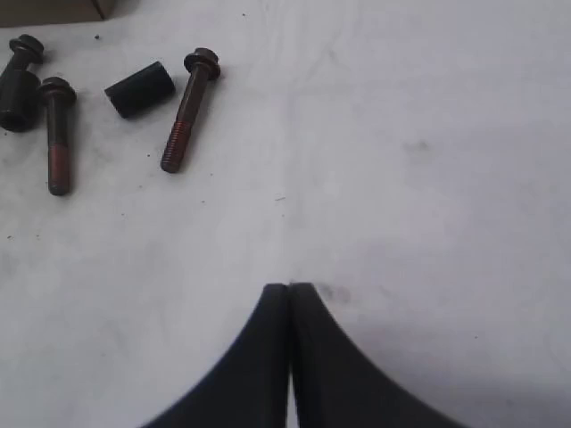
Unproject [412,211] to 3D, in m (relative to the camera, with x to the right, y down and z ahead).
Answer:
(0.055, 0.007, 0.191)

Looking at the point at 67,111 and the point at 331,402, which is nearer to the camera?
the point at 331,402

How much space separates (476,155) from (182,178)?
0.461 feet

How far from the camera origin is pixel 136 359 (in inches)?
6.88

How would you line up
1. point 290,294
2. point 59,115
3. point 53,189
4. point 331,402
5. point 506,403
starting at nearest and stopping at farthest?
point 331,402 → point 290,294 → point 506,403 → point 53,189 → point 59,115

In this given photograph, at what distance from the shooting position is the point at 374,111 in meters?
0.224

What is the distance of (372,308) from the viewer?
17.2 cm

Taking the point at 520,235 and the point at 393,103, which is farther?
the point at 393,103

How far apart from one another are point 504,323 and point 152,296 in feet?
0.459

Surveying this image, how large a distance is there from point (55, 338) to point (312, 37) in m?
0.204

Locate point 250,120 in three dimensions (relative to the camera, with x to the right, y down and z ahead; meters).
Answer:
(-0.019, -0.039, 0.232)

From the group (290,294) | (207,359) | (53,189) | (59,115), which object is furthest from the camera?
(59,115)

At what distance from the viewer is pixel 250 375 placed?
7.5 centimetres

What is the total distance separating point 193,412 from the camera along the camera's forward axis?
6.4 centimetres

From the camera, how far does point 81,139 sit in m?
0.243

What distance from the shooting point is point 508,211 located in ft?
0.607

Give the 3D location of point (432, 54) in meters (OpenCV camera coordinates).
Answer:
(0.079, -0.076, 0.239)

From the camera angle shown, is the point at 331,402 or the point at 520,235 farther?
the point at 520,235

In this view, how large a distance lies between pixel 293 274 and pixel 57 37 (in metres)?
0.236

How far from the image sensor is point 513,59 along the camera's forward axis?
229 mm

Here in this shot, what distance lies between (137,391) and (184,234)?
0.067 metres

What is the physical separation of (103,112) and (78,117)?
0.015m

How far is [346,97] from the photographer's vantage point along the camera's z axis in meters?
0.231
